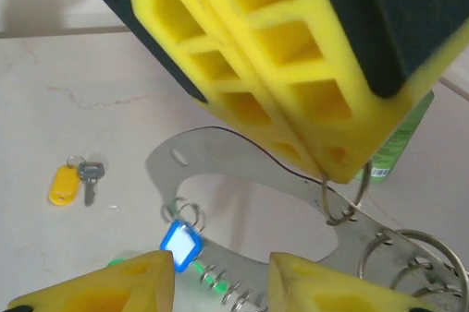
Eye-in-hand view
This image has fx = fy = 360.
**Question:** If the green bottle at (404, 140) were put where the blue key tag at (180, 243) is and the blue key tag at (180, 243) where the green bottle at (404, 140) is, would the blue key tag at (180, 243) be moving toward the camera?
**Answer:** no

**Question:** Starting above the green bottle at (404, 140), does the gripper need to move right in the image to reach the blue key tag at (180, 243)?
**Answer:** no

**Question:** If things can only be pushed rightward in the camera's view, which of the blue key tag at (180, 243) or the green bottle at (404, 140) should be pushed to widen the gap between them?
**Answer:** the green bottle

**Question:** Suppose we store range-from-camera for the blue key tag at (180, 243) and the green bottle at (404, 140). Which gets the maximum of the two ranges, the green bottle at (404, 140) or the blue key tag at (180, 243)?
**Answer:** the green bottle

